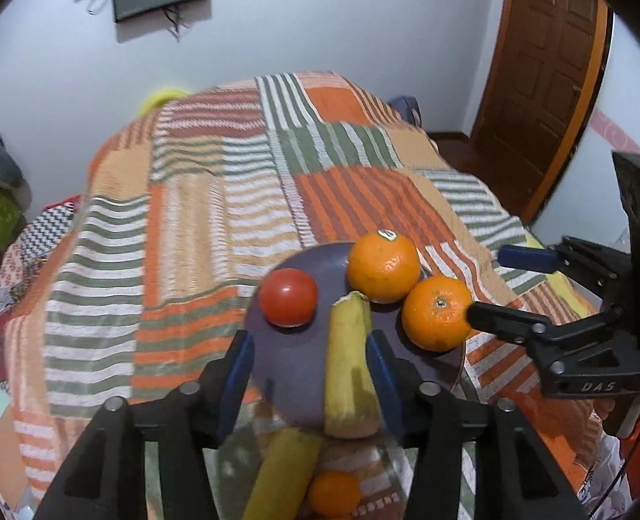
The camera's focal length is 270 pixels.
Of the two, the spot at pixel (401, 347) and the spot at pixel (295, 227), which one is farther back? Reply in plain English.
For the spot at pixel (401, 347) versus the spot at pixel (295, 227), the deeper object is the spot at pixel (295, 227).
Now find how far the spot at pixel (382, 396) is from the spot at pixel (502, 368). Reply in plain English.
Measured point to point, the spot at pixel (502, 368) and the spot at pixel (382, 396) are 20.6 cm apart.
How far apart, point to point, are the spot at pixel (295, 367) and the spot at pixel (219, 282)? Reply in plain English.
The distance of the spot at pixel (295, 367) from the spot at pixel (219, 282) is about 10.8 cm.
